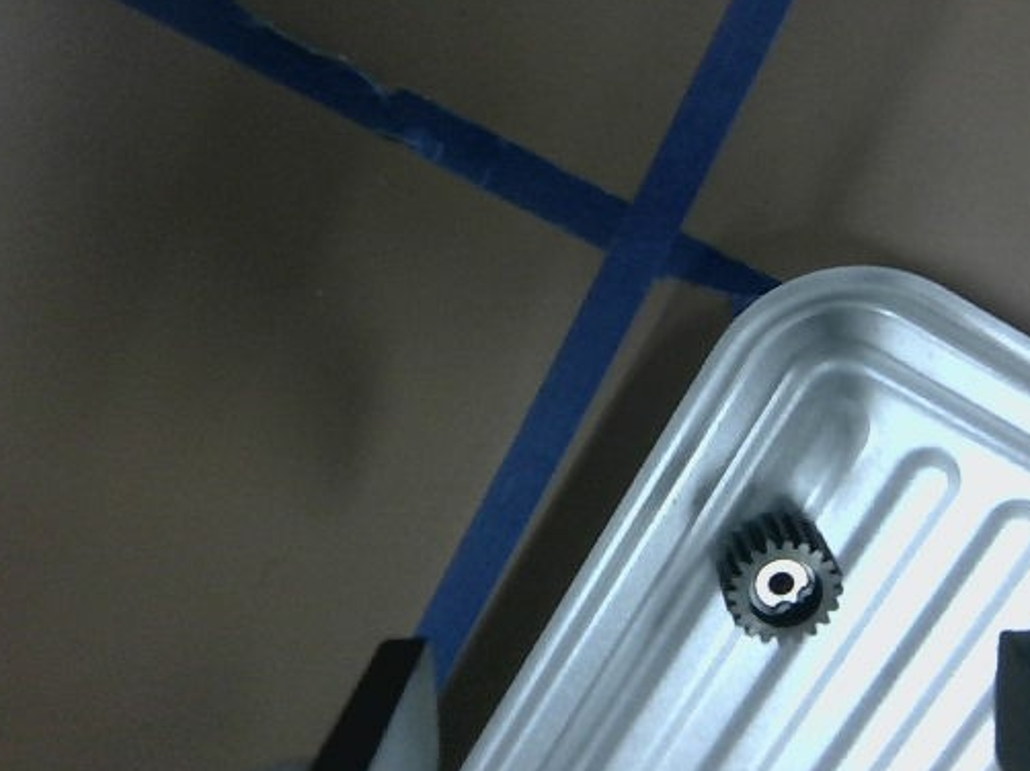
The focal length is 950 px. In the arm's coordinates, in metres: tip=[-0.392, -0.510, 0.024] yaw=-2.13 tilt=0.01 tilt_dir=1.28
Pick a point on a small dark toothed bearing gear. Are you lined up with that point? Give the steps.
Small dark toothed bearing gear: at (782, 583)
Going straight down, the gripper lands at: (701, 600)
Gap right in the image ~ 0.015 m
Gap up in the image ~ 0.007 m
Image right, in the arm's axes = (cos(yaw), sin(yaw)) = (cos(-2.13), sin(-2.13)) = (-0.531, -0.848)
Image up, in the arm's axes = (-sin(yaw), cos(yaw)) = (0.848, -0.531)
Move = gap right * image right + gap up * image up = 0.015 * (-0.531, -0.848) + 0.007 * (0.848, -0.531) = (-0.002, -0.016) m
Target = tip + move = (-0.392, -0.510) + (-0.002, -0.016) = (-0.394, -0.526) m
Distance to move = sqrt((-0.002)**2 + (-0.016)**2) = 0.016 m
Lined up (within 0.02 m)? 0.016 < 0.02, so yes
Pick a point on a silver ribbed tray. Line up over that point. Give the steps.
Silver ribbed tray: at (987, 489)
Going straight down, the gripper lands at: (701, 600)
Gap right in the image ~ 0.054 m
Gap up in the image ~ 0.022 m
Image right, in the arm's axes = (cos(yaw), sin(yaw)) = (cos(-2.13), sin(-2.13)) = (-0.531, -0.848)
Image up, in the arm's axes = (-sin(yaw), cos(yaw)) = (0.848, -0.531)
Move = gap right * image right + gap up * image up = 0.054 * (-0.531, -0.848) + 0.022 * (0.848, -0.531) = (-0.010, -0.057) m
Target = tip + move = (-0.392, -0.510) + (-0.010, -0.057) = (-0.402, -0.567) m
Distance to move = sqrt((-0.010)**2 + (-0.057)**2) = 0.058 m
Lined up before the move (within 0.02 m)? 0.058 >= 0.02, so no
